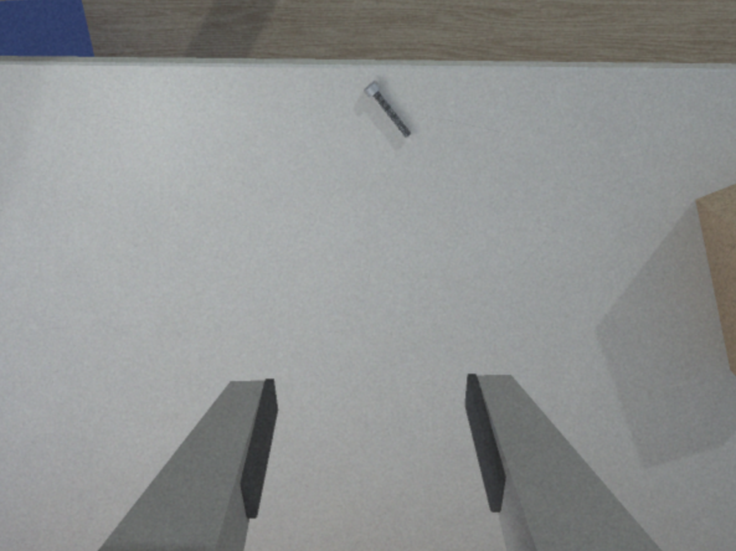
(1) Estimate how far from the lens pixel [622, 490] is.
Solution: approx. 0.577 m
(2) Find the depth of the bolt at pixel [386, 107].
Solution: approx. 0.376 m
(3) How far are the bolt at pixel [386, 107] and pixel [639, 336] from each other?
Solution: approx. 0.305 m
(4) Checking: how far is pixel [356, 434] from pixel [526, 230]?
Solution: approx. 0.267 m
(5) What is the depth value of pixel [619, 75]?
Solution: approx. 0.370 m
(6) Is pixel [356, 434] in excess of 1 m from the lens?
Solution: no
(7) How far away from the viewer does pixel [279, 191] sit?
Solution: approx. 0.417 m
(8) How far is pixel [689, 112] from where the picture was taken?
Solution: approx. 0.381 m
